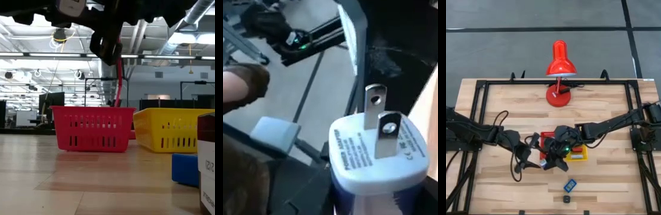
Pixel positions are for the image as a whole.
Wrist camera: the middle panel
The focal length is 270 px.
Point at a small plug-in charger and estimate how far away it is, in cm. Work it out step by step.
Pixel: (373, 177)
Opposite edges: (330, 164), (426, 152)
Size in pixels = sqrt((426 - 330)^2 + (164 - 152)^2) = 97 px
Physical size ≈ 2.8 cm
Depth = focal length * physical size / size in pixels = 270 * 2.8 / 97 = 7.8 cm
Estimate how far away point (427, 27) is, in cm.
11.6
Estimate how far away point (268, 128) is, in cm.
89.8
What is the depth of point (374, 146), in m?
0.077
